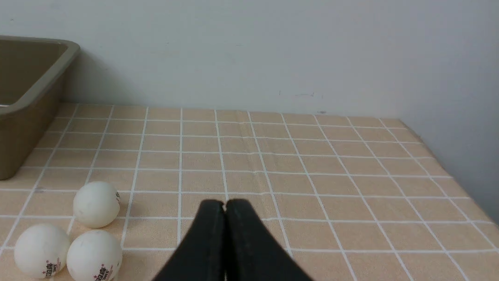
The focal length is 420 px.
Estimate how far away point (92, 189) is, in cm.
36.2
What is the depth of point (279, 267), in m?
0.080
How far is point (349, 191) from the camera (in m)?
0.445
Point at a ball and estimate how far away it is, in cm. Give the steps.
Location: (42, 245)
Opposite edges: (15, 244), (66, 256)
Size in the image = √((66 - 15)² + (256 - 244)²) = 52 px
True size ≈ 3.7 cm
Depth = focal length × true size / size in the image = 420 × 3.7 / 52 = 29.9 cm
